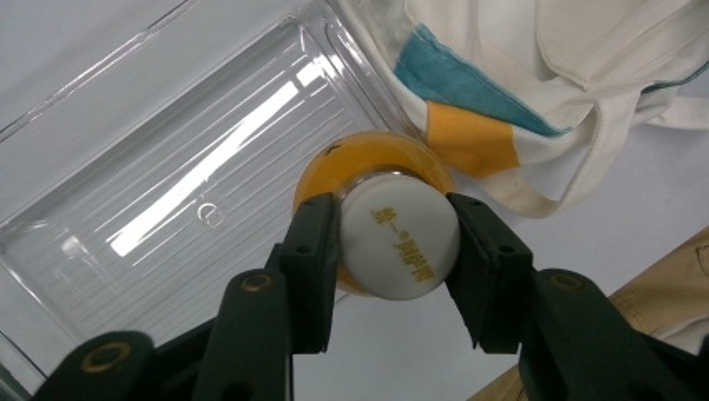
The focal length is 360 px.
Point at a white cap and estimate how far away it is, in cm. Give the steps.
Location: (400, 233)
Edge pixels: (399, 174), (399, 299)
Apparent size = 299 − 174 = 125 px
True size ≈ 3.2 cm
Depth = focal length × true size / apparent size = 360 × 3.2 / 125 = 9.2 cm
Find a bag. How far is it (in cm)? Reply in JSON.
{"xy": [512, 101], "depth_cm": 16.3}
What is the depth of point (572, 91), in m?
0.209
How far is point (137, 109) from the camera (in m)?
0.234
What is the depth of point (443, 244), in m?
0.092
